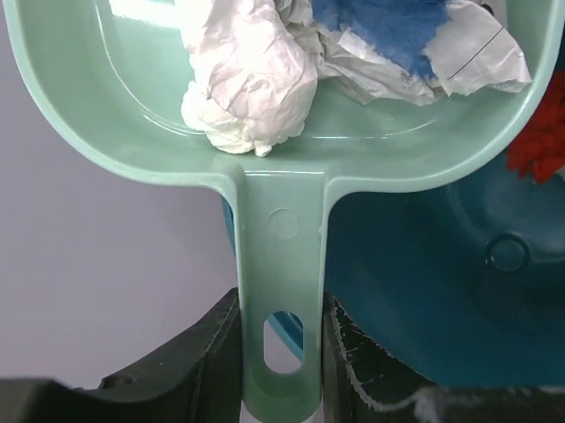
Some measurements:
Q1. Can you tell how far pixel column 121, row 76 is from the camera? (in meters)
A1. ~0.137m

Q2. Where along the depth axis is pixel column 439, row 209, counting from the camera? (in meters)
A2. ~0.390m

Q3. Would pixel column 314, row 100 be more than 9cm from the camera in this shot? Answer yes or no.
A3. yes

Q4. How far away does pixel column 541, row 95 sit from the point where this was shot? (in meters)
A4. ~0.099m

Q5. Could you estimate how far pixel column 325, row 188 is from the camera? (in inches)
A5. ~4.4in

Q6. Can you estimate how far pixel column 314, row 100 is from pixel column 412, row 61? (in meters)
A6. ~0.036m

